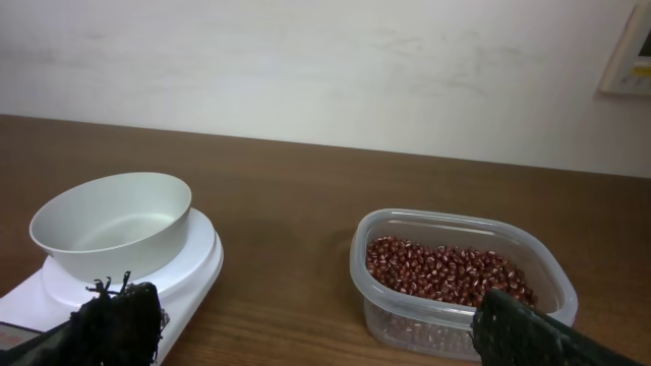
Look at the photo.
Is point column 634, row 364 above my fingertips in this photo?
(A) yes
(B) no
B
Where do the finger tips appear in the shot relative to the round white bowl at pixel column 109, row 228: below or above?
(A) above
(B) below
B
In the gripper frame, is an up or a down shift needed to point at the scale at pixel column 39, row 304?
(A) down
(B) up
A
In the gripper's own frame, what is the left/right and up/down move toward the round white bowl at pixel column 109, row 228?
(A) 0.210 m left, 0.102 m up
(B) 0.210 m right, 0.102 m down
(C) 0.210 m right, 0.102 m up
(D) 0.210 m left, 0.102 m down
D
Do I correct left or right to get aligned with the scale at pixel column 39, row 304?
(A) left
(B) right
A
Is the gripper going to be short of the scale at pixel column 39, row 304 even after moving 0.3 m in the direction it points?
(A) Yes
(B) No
B
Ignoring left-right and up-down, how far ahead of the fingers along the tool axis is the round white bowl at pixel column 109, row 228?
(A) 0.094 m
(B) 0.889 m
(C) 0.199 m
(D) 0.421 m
C
